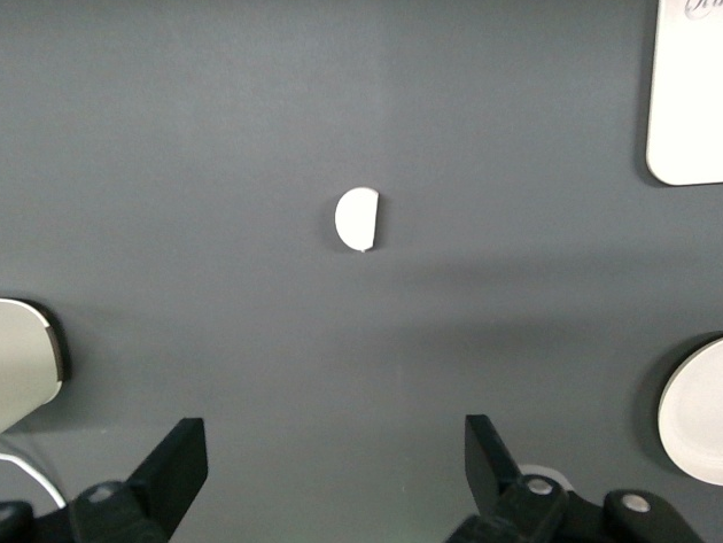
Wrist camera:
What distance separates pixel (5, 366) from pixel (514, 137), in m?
0.576 meters

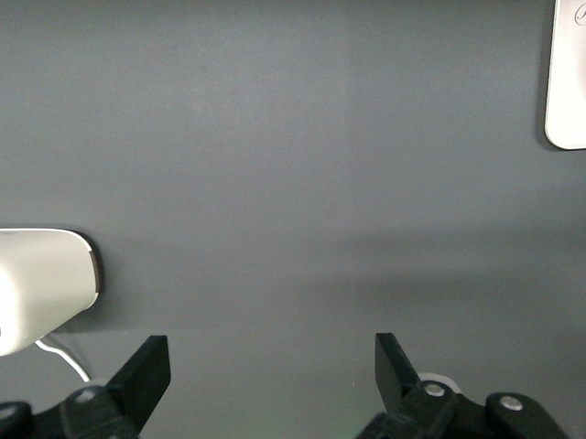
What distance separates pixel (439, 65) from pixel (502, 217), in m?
0.234 meters

